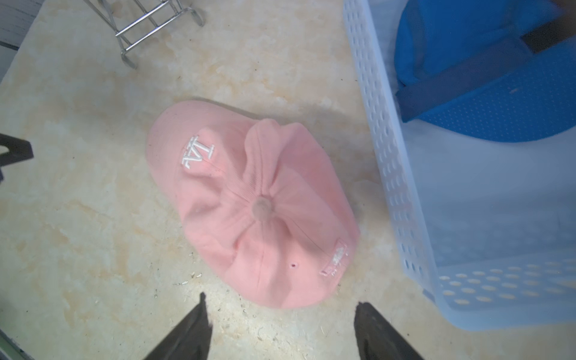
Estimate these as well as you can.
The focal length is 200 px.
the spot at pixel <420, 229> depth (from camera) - 0.14 metres.
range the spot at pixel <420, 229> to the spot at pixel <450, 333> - 0.14 metres.
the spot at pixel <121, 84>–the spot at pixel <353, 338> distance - 0.43 metres.
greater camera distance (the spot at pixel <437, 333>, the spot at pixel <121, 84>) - The spot at pixel <121, 84>.
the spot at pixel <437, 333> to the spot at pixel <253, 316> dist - 0.19 metres.
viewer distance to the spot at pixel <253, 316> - 0.24 metres.
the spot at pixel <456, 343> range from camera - 0.20 metres.
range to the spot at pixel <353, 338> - 0.21 metres.
